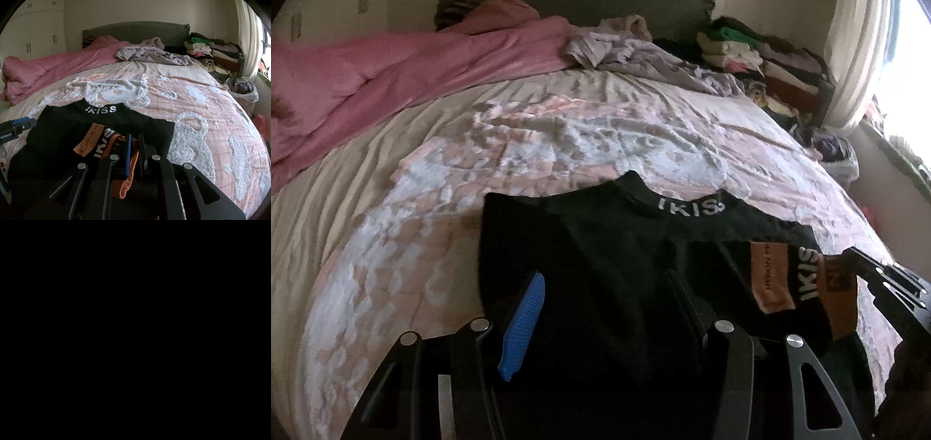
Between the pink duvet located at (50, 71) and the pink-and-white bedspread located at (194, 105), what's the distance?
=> About 102.4 cm apart.
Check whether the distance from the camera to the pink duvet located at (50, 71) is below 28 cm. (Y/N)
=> N
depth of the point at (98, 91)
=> Estimated at 39.7 cm.
